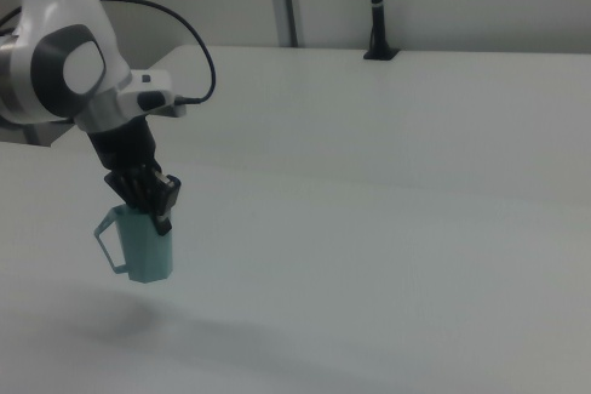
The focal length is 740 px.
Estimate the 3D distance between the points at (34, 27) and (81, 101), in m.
0.089
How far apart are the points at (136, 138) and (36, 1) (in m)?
0.199
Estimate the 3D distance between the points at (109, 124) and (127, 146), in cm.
3.9
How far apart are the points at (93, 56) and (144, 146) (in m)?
0.151
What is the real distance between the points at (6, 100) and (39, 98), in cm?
4.0
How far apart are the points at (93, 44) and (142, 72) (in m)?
0.119
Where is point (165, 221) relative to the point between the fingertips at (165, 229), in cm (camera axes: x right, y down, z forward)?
0.3, -1.2, -2.3
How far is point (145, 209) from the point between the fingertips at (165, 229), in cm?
4.6
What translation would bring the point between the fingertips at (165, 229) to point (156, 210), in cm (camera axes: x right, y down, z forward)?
-0.6, -2.6, -3.9
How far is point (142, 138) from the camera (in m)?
0.917
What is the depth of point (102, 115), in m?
0.873
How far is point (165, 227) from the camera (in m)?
1.004
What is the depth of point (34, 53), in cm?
75.1
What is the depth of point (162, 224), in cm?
100.4
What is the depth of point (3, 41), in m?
0.783
